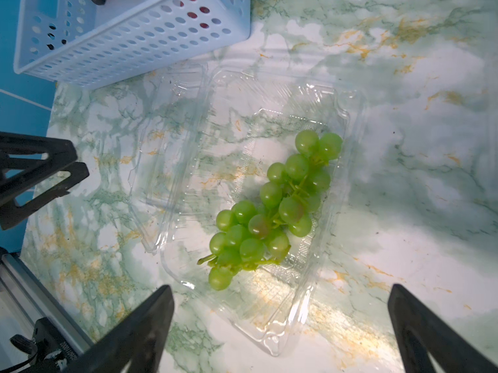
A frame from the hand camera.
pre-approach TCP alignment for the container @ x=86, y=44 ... left: 208 mm, up: 96 mm
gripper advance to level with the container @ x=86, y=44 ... 207 mm
